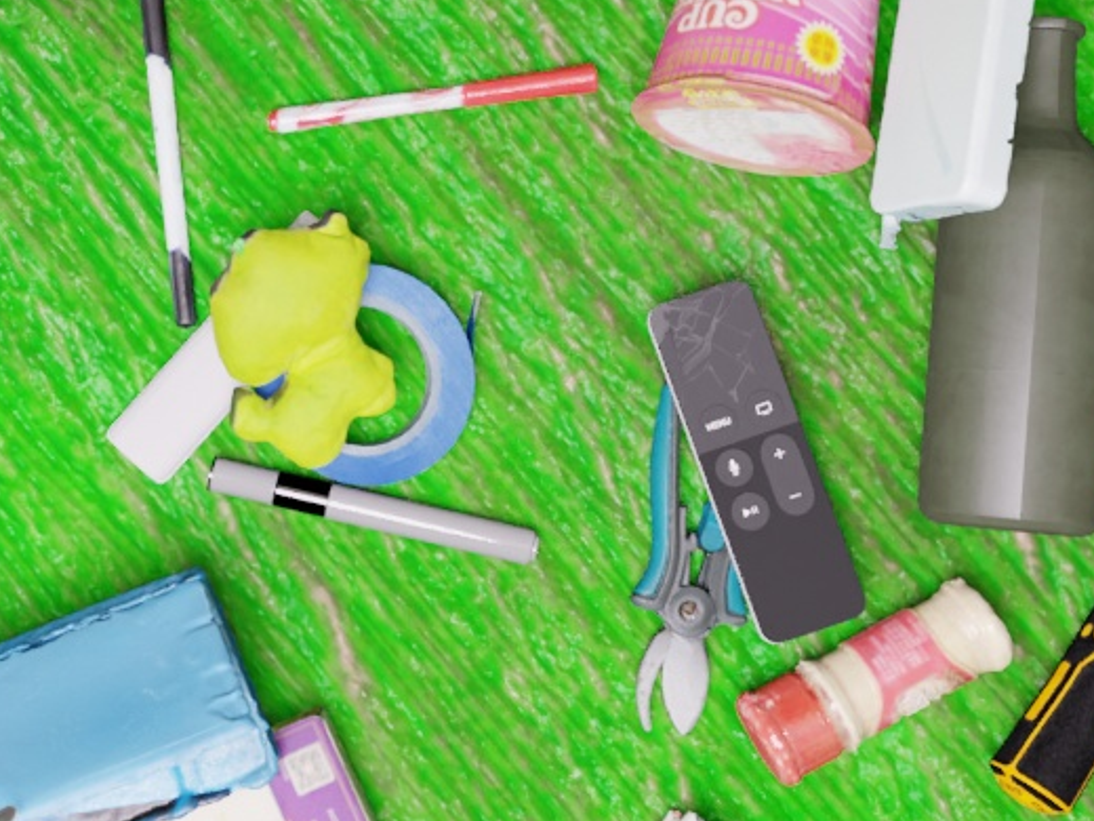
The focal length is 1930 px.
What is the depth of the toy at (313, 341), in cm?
78.1
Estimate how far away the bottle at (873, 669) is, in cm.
78.5
